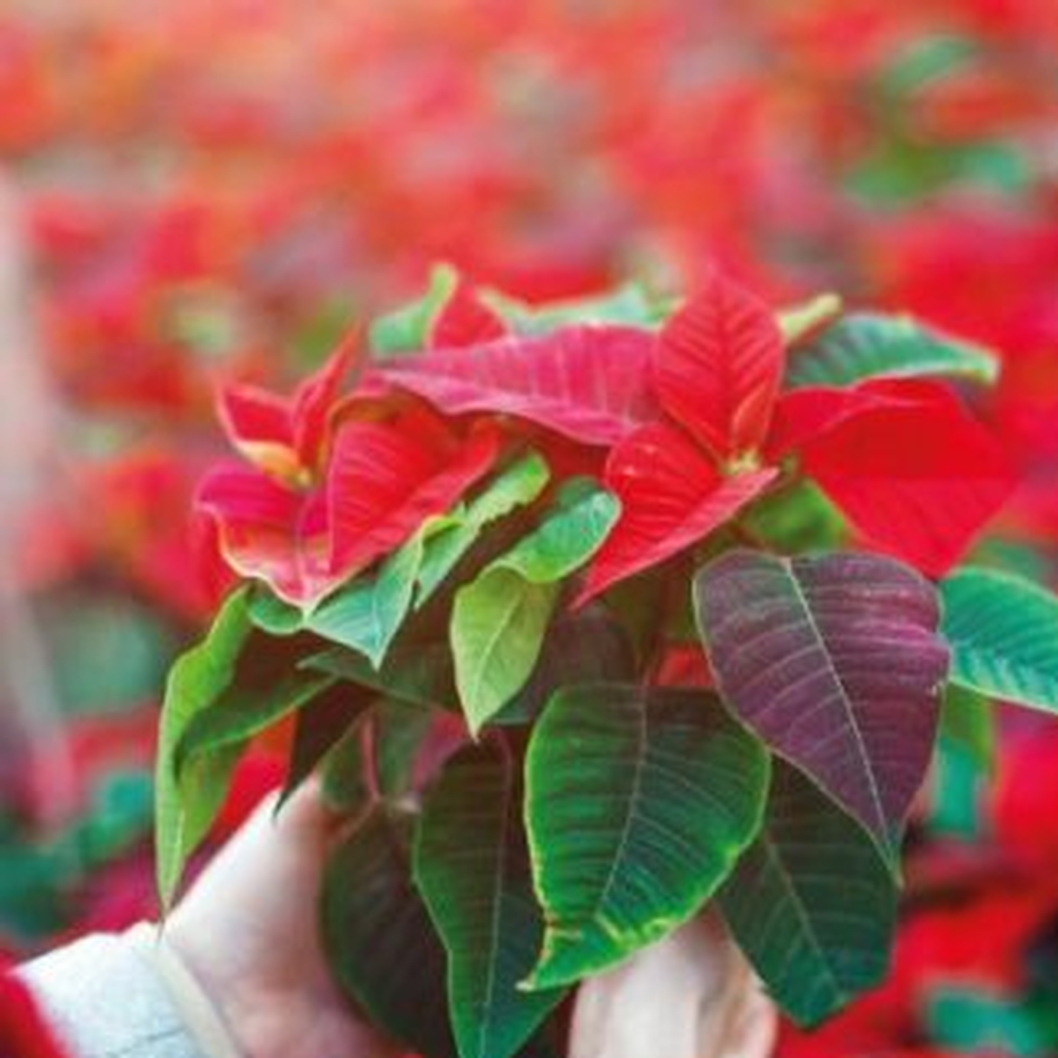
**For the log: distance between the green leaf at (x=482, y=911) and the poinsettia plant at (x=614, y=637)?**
0.107 m

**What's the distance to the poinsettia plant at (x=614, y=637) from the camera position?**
1.119 m

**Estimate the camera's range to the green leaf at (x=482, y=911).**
1.074 m

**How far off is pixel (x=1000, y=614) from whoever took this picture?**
1.115 m

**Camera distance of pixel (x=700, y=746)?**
1.074 m

